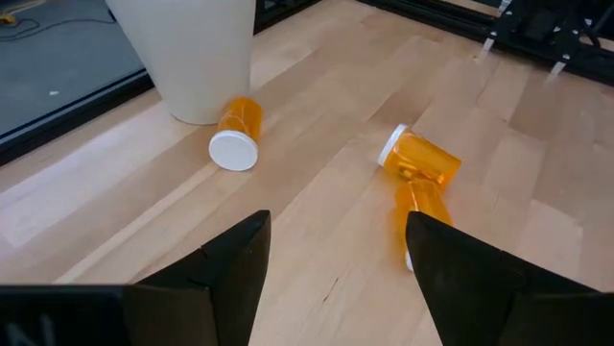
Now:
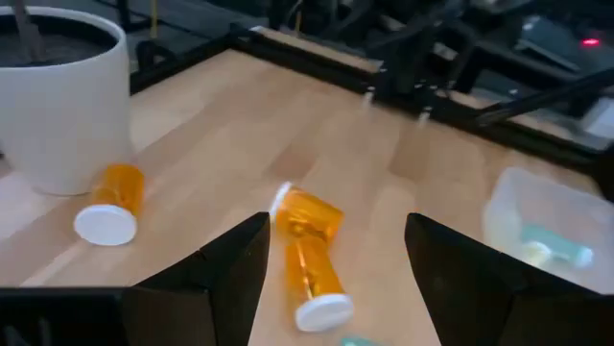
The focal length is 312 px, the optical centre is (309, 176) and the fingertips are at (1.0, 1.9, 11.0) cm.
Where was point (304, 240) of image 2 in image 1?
[416, 184]
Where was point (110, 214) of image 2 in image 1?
[239, 140]
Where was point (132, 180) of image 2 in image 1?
[253, 113]
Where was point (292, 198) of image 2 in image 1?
[404, 141]
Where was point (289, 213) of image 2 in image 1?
[399, 157]
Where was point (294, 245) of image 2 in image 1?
[405, 187]
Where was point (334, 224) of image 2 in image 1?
[448, 172]
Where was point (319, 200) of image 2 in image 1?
[434, 146]
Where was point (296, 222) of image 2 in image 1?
[405, 167]
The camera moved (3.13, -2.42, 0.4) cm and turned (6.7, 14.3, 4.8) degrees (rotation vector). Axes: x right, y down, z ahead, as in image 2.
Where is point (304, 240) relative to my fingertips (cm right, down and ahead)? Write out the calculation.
Match in image 1: (416, 184)
Lens distortion: small
With the camera's turn undone = (416, 184) rotated by (-6.7, -14.3, -4.8) degrees = (337, 214)
Shift in x = 337 - 304 = 33 px
Pixels from centre = 337 - 309 = 28 px
Depth = (focal length * move right - pixels from centre * move ahead) / shift = (312 * 3.13 - 28 * 0.4) / 33 = (976.56 - 11.2) / 33 = 965.36 / 33 = 29.3 cm
Right of the camera = (x - centre x) * depth / focal length = (304 - 309) * 29.3 / 312 = -0.5 cm
Down from the camera = (y - centre y) * depth / focal length = (240 - 176) * 29.3 / 312 = 6.0 cm
From the fingertips = (right, down, depth) - fingertips = (-0.5, 6.0, 29.3) - (1.0, 1.9, 11.0) = (-1.5, 4.1, 18.3) cm
Would the fingertips close on that exact spot? no
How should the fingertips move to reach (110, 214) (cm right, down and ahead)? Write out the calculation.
Match in image 1: (239, 140)
Lens distortion: small
With the camera's turn undone = (239, 140) rotated by (-6.7, -14.3, -4.8) degrees = (150, 185)
Shift in x = 150 - 110 = 40 px
Pixels from centre = 150 - 309 = -159 px
Depth = (focal length * move right - pixels from centre * move ahead) / shift = (312 * 3.13 - (-159) * 0.4) / 40 = (976.56 - (-63.6)) / 40 = 1040.16 / 40 = 26.0 cm
Right of the camera: about -16.8 cm
Down from the camera: about 3.2 cm
From the fingertips = (right, down, depth) - fingertips = (-16.8, 3.2, 26.0) - (1.0, 1.9, 11.0) = (-17.8, 1.3, 15.0) cm
Would the fingertips close on that exact spot? no
